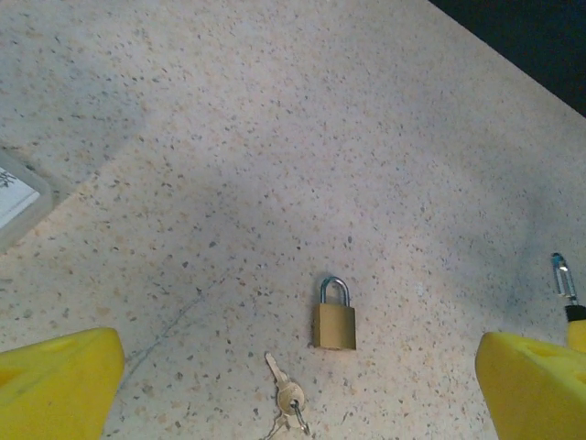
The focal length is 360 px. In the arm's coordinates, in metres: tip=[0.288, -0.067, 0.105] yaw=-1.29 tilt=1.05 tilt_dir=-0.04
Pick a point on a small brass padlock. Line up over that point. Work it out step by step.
Small brass padlock: at (334, 320)
Going straight down, the gripper lands at: (201, 375)
Error right in the picture ~ 0.069 m
Error up in the picture ~ 0.032 m
Picture right, in the arm's axes = (cos(yaw), sin(yaw)) = (cos(-1.29), sin(-1.29)) = (0.277, -0.961)
Picture up, in the arm's axes = (-sin(yaw), cos(yaw)) = (0.961, 0.277)
Move = error right * picture right + error up * picture up = 0.069 * (0.277, -0.961) + 0.032 * (0.961, 0.277) = (0.050, -0.057) m
New position = tip + move = (0.288, -0.067) + (0.050, -0.057) = (0.338, -0.124) m
Length of the move = sqrt(0.050**2 + (-0.057)**2) = 0.076 m
Lined up before moving (within 0.02 m)? 0.076 >= 0.02, so no
